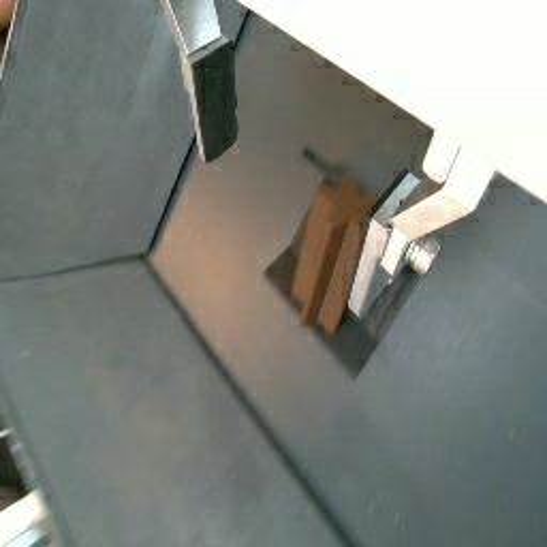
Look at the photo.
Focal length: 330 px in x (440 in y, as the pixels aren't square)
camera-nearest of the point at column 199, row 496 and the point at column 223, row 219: the point at column 199, row 496
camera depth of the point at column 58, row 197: 42.6 centimeters
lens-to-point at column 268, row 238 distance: 38.5 centimeters
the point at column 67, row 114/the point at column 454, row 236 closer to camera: the point at column 454, row 236
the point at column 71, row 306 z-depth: 44.1 centimeters
